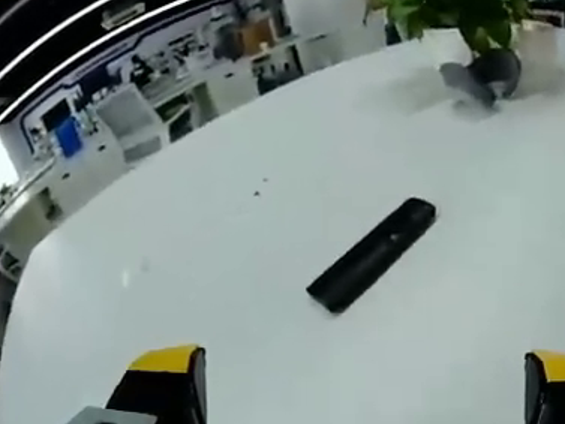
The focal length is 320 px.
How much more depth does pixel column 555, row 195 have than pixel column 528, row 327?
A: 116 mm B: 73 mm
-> B
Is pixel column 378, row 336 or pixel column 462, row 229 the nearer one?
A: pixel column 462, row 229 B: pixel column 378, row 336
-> B
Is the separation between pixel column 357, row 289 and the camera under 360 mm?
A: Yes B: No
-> A
